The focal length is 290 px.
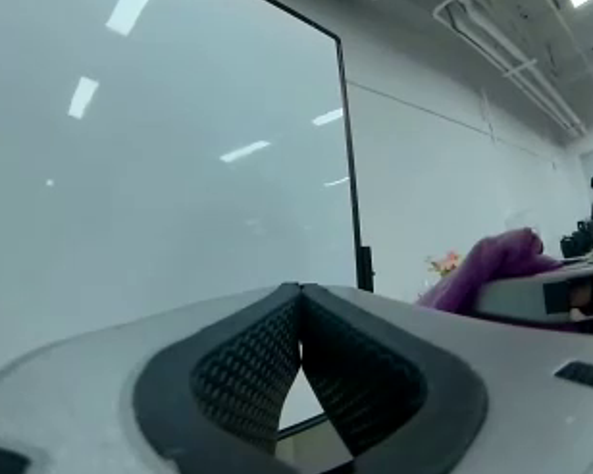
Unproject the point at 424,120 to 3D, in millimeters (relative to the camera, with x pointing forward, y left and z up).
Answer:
(1908, -957, 808)

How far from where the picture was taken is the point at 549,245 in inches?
118.50

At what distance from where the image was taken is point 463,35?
176.3 cm

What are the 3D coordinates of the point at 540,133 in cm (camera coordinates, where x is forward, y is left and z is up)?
(338.9, -363.2, 125.2)

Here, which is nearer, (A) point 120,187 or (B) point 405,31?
(A) point 120,187

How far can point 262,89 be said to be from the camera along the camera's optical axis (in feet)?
1.64

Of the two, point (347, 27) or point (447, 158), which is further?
point (447, 158)

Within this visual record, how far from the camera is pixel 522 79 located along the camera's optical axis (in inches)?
91.45

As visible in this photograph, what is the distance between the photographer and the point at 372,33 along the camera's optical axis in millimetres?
1716

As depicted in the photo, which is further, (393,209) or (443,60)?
(443,60)

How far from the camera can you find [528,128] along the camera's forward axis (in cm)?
314.6

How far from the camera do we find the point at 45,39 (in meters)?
0.26

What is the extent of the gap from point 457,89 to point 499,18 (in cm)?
86.1

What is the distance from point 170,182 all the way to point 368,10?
223.5 centimetres

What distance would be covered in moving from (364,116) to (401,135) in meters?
0.33

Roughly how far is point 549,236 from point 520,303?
13.620 ft

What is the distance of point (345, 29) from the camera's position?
1584 millimetres

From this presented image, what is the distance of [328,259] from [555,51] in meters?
5.12

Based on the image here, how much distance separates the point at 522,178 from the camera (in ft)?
9.03

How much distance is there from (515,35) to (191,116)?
3.33 meters

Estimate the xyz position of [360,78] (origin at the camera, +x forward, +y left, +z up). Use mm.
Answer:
(1616, -422, 982)

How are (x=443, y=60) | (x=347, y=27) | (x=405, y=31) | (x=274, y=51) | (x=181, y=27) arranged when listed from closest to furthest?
(x=181, y=27)
(x=274, y=51)
(x=347, y=27)
(x=405, y=31)
(x=443, y=60)

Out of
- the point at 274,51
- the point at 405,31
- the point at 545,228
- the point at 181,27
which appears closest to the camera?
the point at 181,27
